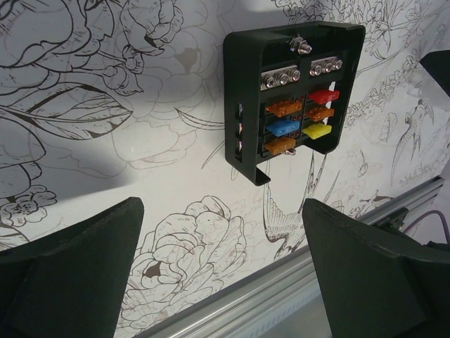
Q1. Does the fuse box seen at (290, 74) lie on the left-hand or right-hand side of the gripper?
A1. right

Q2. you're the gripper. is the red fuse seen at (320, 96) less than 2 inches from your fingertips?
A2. nope

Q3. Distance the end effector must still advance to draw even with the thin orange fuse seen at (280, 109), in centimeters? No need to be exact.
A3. roughly 5 centimeters

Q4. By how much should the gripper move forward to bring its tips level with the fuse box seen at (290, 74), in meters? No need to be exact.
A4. roughly 0.06 meters

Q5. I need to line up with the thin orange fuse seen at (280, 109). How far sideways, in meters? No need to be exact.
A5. 0.04 meters right

